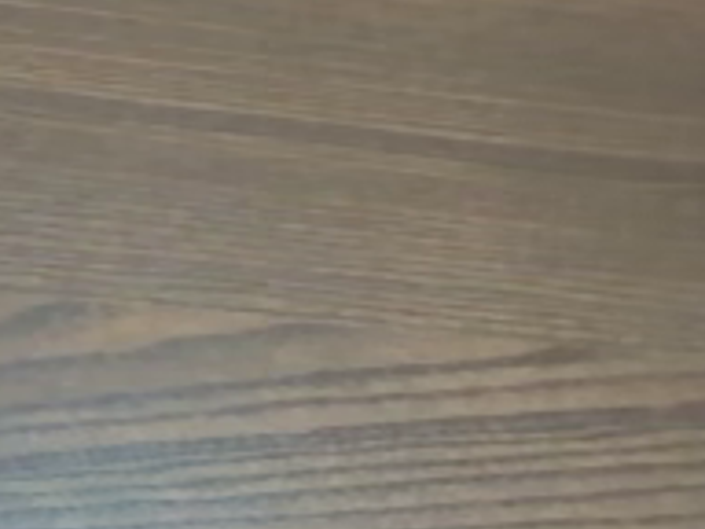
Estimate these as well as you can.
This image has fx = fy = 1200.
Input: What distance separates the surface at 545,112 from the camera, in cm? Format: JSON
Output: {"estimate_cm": 53.3}
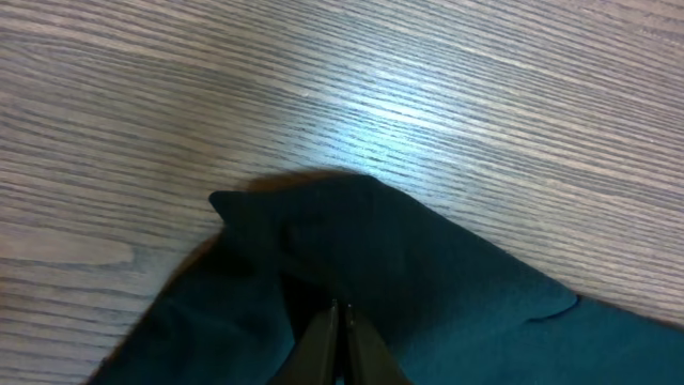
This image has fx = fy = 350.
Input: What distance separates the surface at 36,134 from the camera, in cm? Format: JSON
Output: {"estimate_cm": 15.3}
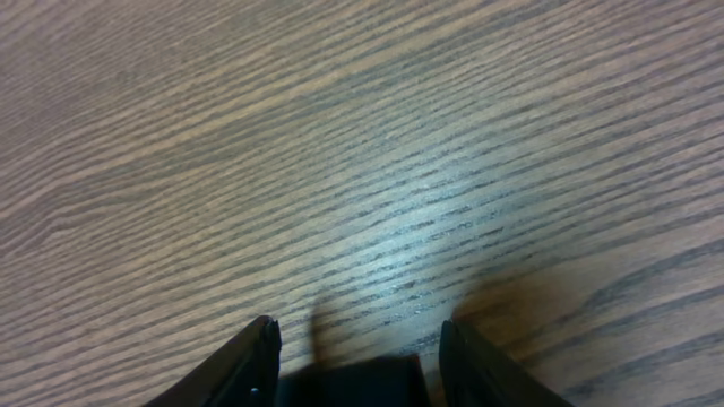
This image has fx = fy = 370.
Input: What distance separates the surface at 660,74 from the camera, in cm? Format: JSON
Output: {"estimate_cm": 10.5}
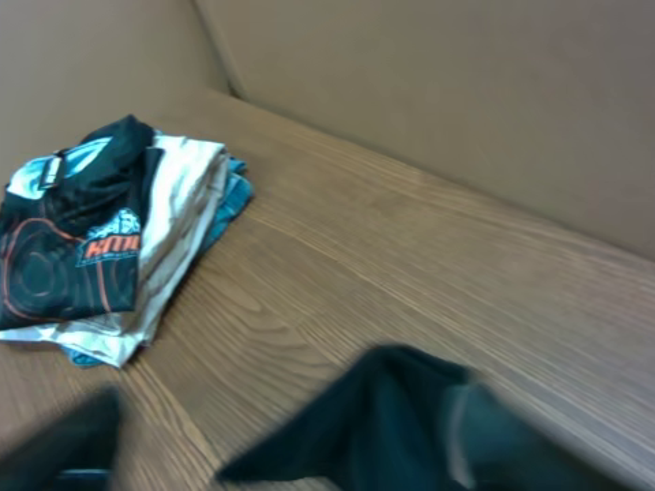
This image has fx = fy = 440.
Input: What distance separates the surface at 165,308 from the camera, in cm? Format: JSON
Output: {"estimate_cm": 48.1}
